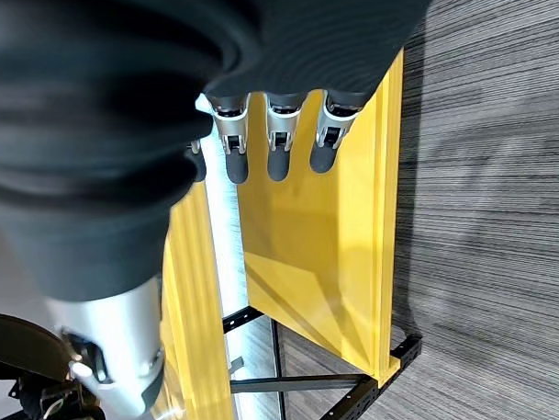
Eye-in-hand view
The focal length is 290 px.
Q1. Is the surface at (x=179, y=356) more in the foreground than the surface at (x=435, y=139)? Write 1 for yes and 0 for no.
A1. 1

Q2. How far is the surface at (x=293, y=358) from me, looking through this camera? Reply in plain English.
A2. The depth of the surface at (x=293, y=358) is 1041 millimetres.

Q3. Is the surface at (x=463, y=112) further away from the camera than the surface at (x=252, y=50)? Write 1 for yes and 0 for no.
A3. 1

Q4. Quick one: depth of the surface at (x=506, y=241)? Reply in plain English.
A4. Along the camera's viewing axis, the surface at (x=506, y=241) is 493 millimetres out.

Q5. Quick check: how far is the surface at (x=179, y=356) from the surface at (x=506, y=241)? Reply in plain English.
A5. The straight-line distance between the surface at (x=179, y=356) and the surface at (x=506, y=241) is 529 millimetres.

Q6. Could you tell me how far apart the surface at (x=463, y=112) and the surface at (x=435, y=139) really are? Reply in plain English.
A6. Taking depth into account, the surface at (x=463, y=112) and the surface at (x=435, y=139) are 57 millimetres apart.

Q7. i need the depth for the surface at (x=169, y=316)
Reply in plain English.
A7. The photo places the surface at (x=169, y=316) at a depth of 238 millimetres.

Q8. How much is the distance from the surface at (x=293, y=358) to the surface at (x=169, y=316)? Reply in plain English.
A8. From the surface at (x=293, y=358) to the surface at (x=169, y=316) it is 934 millimetres.

